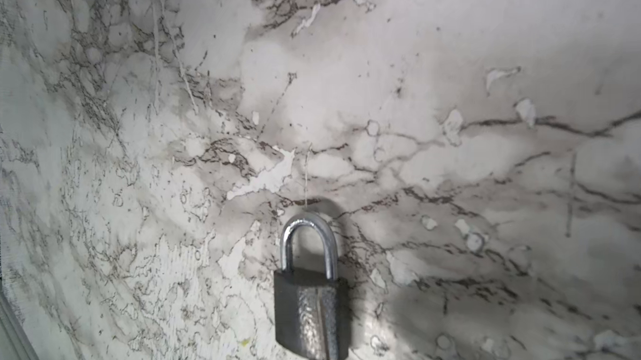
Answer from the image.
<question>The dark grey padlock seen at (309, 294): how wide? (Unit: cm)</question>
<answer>2.9 cm</answer>
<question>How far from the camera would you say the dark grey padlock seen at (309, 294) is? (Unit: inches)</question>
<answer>4.5 in</answer>
